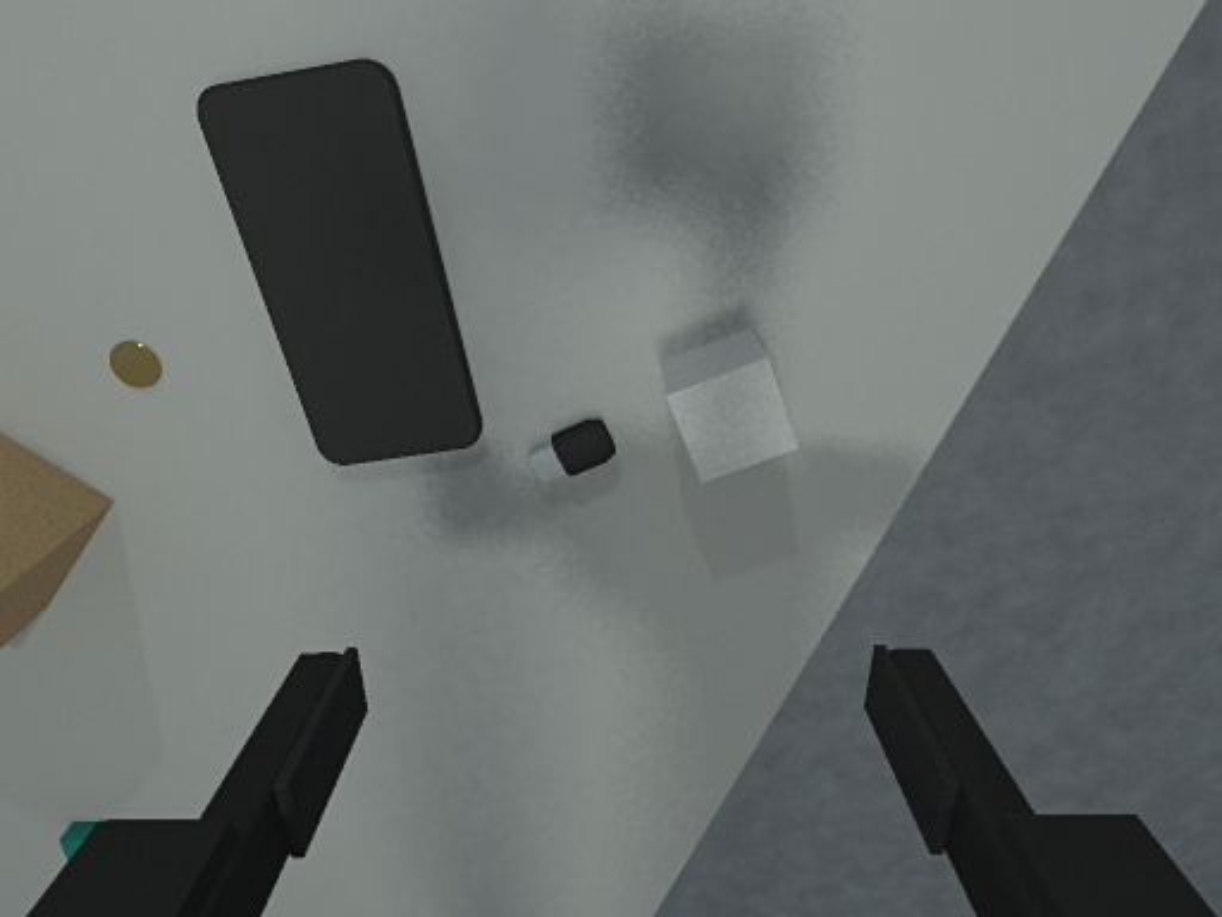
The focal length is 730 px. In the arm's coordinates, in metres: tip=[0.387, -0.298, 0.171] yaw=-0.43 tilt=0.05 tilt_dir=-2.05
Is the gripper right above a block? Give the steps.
Block: pixel (726, 404)
Where the gripper would land: (614, 382)
Offset right in the image ≈ 0.043 m
Offset up in the image ≈ 0.005 m, after correcting for the viewing angle (in raw pixels, the point is below the landing spot)
Image right, in the arm's axes = (cos(yaw), sin(yaw)) = (cos(-0.43), sin(-0.43)) = (0.909, -0.417)
Image up, in the arm's axes = (-sin(yaw), cos(yaw)) = (0.417, 0.909)
Move = offset right × image right + offset up × image up = 0.043 × (0.909, -0.417) + 0.005 × (0.417, 0.909) = (0.041, -0.013) m
Goal = tip + move = (0.387, -0.298) + (0.041, -0.013) = (0.428, -0.311) m
Distance to move = √(0.041² + (-0.013)²) = 0.043 m
Lined up (within 0.02 m)? 0.043 ≥ 0.02, so no
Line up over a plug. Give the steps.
Plug: pixel (574, 450)
Where the gripper would land: (614, 382)
Offset right in the image ≈ -0.018 m
Offset up in the image ≈ -0.026 m
Image right, in the arm's axes = (cos(yaw), sin(yaw)) = (cos(-0.43), sin(-0.43)) = (0.909, -0.417)
Image up, in the arm's axes = (-sin(yaw), cos(yaw)) = (0.417, 0.909)
Move = offset right × image right + offset up × image up = -0.018 × (0.909, -0.417) + (-0.026) × (0.417, 0.909) = (-0.027, -0.016) m
Goal = tip + move = (0.387, -0.298) + (-0.027, -0.016) = (0.360, -0.314) m
Distance to move = √((-0.027)² + (-0.016)²) = 0.031 m
Lined up to begin with (within 0.02 m)? 0.031 ≥ 0.02, so no
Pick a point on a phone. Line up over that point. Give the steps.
Phone: pixel (344, 256)
Where the gripper would land: (614, 382)
Offset right in the image ≈ -0.106 m
Offset up in the image ≈ 0.056 m
Image right, in the arm's axes = (cos(yaw), sin(yaw)) = (cos(-0.43), sin(-0.43)) = (0.909, -0.417)
Image up, in the arm's axes = (-sin(yaw), cos(yaw)) = (0.417, 0.909)
Move = offset right × image right + offset up × image up = -0.106 × (0.909, -0.417) + 0.056 × (0.417, 0.909) = (-0.073, 0.095) m
Goal = tip + move = (0.387, -0.298) + (-0.073, 0.095) = (0.314, -0.203) m
Distance to move = √((-0.073)² + 0.095²) = 0.120 m
Lined up to begin with (within 0.02 m)? 0.120 ≥ 0.02, so no
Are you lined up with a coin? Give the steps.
Coin: pixel (134, 364)
Where the gripper would land: (614, 382)
Offset right in the image ≈ -0.205 m
Offset up in the image ≈ 0.010 m
Image right, in the arm's axes = (cos(yaw), sin(yaw)) = (cos(-0.43), sin(-0.43)) = (0.909, -0.417)
Image up, in the arm's axes = (-sin(yaw), cos(yaw)) = (0.417, 0.909)
Move = offset right × image right + offset up × image up = -0.205 × (0.909, -0.417) + 0.010 × (0.417, 0.909) = (-0.182, 0.095) m
Goal = tip + move = (0.387, -0.298) + (-0.182, 0.095) = (0.205, -0.203) m
Distance to move = √((-0.182)² + 0.095²) = 0.205 m
Lined up (within 0.02 m)? 0.205 ≥ 0.02, so no
